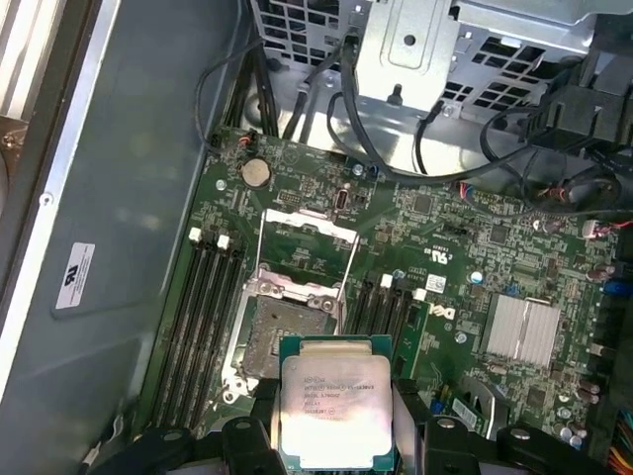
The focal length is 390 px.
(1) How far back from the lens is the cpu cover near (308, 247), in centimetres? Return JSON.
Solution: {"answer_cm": 28.4}
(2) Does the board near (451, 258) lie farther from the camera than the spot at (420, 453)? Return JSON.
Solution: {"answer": true}
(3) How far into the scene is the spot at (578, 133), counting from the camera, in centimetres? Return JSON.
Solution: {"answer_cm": 20.9}
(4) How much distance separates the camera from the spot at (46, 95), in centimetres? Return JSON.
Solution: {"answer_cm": 14.0}
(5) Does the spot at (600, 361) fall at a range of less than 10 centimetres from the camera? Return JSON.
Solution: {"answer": false}
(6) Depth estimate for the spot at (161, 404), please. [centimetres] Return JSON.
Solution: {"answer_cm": 27.7}
